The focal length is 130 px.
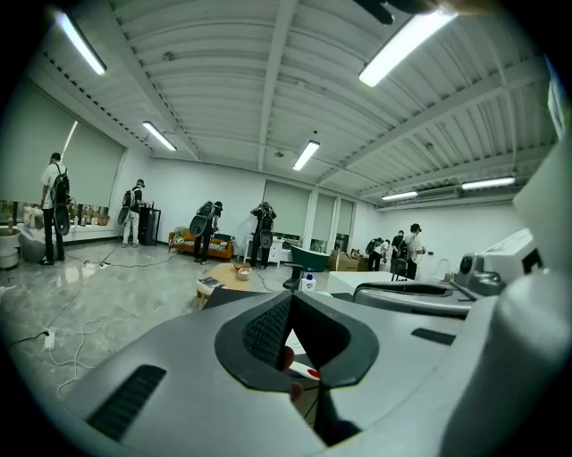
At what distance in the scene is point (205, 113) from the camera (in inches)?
66.95

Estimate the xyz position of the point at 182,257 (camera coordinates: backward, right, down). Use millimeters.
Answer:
(-2688, -2513, 738)

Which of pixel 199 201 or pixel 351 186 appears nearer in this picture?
pixel 199 201

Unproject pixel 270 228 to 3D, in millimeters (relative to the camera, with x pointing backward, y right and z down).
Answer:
(-3230, -437, 56)

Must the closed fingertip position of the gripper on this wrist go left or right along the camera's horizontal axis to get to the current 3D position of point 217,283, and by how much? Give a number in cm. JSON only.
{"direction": "left", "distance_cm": 66.4}

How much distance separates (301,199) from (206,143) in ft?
10.268

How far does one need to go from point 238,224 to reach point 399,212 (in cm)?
556.3

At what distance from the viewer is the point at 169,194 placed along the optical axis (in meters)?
3.132

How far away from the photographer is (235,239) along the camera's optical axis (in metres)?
3.658

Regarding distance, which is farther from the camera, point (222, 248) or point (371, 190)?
point (371, 190)

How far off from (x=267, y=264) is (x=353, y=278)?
2367 millimetres

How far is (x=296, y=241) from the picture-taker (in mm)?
4252

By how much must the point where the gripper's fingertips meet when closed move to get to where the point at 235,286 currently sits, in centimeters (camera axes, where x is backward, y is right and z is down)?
(-111.8, -53.5, 54.0)

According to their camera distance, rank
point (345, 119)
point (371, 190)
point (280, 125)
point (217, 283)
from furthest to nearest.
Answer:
1. point (371, 190)
2. point (280, 125)
3. point (345, 119)
4. point (217, 283)

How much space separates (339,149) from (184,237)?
416.9 cm

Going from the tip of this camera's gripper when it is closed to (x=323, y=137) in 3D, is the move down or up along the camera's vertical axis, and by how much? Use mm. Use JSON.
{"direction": "up", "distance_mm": 1682}

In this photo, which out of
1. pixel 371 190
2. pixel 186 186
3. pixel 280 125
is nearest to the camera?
pixel 280 125

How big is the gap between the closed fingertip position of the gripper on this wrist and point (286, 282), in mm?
481

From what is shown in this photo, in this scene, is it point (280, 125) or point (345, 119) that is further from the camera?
point (280, 125)

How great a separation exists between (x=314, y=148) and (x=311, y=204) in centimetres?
230.7

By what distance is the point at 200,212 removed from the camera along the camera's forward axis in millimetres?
2453

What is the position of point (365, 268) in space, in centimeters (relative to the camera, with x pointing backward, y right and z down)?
(-407.9, 257.7, 140.5)

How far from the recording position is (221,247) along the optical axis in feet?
9.969

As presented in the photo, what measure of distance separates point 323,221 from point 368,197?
1.987m

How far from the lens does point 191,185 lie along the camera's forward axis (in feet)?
10.978

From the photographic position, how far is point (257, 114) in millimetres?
1776

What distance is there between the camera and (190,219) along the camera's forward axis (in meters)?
3.341
